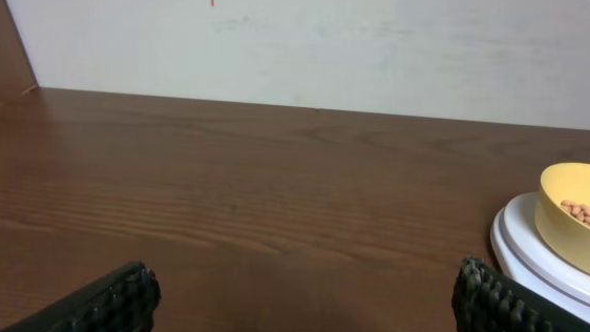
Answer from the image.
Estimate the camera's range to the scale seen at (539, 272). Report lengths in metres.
It's about 0.276 m away.

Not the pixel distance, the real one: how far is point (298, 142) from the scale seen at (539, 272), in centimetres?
Straight line: 33.0 cm.

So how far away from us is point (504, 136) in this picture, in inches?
21.7 in or so.

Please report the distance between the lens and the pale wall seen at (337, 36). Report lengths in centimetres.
Close to 54.9 cm.

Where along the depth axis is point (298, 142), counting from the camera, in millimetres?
Roughly 507 mm from the viewpoint.

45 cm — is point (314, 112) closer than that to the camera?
No.

